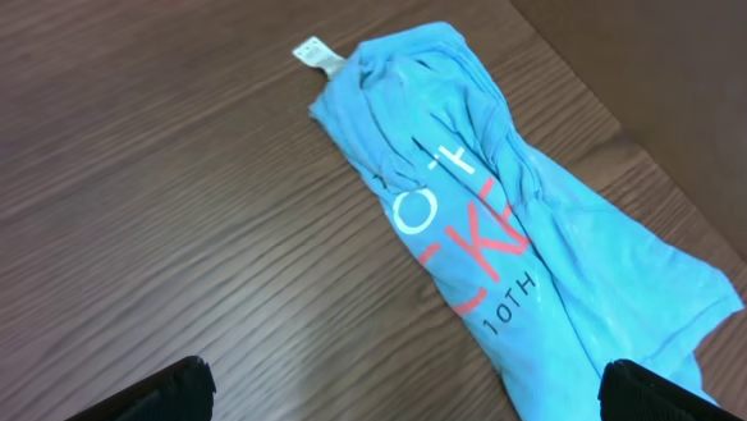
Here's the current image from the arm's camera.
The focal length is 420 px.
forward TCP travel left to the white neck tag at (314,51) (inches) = 12.1
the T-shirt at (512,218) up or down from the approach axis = down
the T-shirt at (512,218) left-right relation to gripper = right
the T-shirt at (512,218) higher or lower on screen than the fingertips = higher
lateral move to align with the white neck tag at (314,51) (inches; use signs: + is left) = +3.1
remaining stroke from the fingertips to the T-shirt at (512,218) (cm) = 23.2
